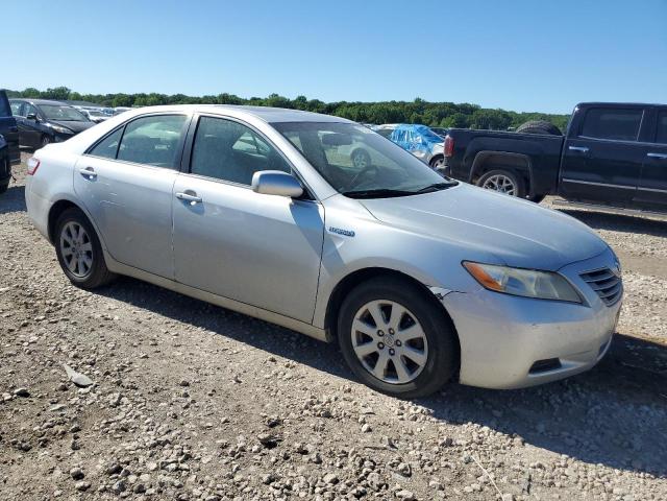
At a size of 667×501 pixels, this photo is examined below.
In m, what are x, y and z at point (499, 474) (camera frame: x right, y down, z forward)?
(0.78, 1.05, 2.74)

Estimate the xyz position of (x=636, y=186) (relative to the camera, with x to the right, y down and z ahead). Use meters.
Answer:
(4.49, -0.95, 8.66)

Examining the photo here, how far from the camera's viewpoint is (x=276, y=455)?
2801 millimetres

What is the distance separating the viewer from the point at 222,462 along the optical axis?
272 cm

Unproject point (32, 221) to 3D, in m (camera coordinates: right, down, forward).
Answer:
(-2.67, -0.25, 5.18)

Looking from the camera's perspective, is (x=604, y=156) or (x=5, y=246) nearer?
(x=5, y=246)

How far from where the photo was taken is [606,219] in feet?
32.3

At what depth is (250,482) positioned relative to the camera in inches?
102

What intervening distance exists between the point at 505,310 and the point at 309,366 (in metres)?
1.38

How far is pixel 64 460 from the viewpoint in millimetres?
2684

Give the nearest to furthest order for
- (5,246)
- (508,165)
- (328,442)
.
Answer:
(328,442) → (5,246) → (508,165)

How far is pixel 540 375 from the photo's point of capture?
3080mm

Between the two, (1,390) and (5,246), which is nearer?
(1,390)

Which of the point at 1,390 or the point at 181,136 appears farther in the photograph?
the point at 181,136

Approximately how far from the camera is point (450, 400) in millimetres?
3381

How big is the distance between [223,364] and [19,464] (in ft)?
4.33

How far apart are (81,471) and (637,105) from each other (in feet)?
29.5

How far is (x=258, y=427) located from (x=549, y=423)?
1574mm

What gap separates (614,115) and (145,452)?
8.64 m

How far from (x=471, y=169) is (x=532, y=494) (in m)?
7.80

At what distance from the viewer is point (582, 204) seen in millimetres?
9180

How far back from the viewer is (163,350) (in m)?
3.90

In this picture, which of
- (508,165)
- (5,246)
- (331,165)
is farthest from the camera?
(508,165)
